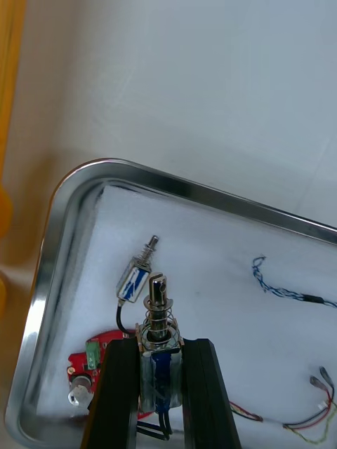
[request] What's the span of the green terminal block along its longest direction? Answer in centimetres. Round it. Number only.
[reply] 2
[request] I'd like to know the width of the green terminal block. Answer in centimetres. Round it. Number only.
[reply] 1
